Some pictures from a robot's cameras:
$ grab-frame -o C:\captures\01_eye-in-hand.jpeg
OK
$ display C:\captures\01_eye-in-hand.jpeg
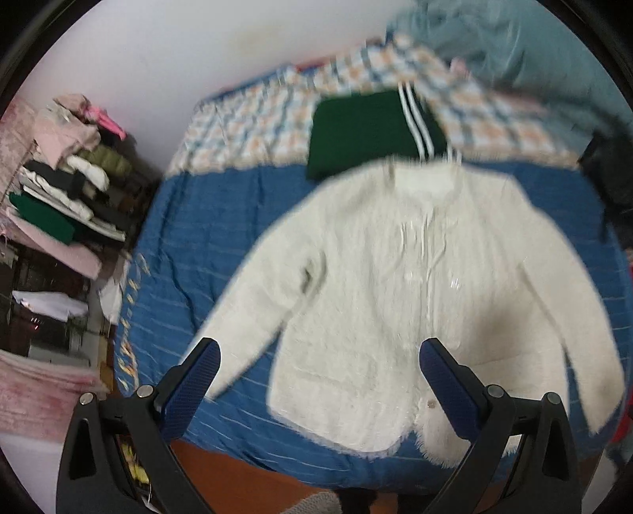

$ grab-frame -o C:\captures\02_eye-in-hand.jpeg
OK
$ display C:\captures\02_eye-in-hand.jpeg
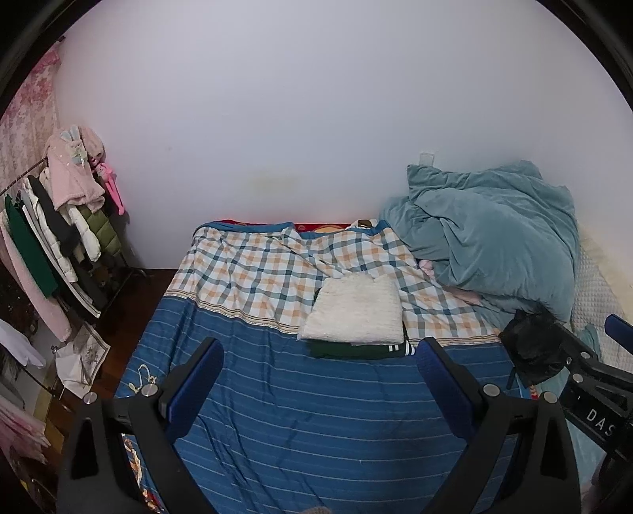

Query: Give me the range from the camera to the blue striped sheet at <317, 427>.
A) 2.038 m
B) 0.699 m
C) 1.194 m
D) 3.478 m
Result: B)
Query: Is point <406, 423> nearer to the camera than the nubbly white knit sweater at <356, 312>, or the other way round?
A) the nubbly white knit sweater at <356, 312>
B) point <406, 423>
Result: B)
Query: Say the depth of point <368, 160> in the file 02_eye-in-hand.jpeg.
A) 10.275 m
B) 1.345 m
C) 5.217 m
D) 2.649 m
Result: B)
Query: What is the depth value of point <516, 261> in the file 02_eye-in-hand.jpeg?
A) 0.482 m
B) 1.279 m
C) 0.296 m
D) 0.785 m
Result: D)
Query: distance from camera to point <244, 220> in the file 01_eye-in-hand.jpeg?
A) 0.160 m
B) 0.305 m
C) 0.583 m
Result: C)
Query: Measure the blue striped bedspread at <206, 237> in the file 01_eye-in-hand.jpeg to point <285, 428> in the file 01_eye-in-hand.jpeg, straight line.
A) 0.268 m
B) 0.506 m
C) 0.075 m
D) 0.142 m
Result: B)
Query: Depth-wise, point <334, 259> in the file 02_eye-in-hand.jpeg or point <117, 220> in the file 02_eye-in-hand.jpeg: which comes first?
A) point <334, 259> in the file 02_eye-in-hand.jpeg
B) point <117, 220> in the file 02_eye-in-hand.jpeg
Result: A)
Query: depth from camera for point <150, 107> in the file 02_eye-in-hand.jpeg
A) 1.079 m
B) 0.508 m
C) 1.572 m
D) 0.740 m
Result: A)
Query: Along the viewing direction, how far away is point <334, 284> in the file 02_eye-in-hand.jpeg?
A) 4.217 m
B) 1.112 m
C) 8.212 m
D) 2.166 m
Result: B)
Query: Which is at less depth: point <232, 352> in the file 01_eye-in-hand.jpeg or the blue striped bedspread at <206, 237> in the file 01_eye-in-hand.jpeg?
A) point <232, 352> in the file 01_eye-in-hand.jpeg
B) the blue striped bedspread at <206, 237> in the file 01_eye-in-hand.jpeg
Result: A)
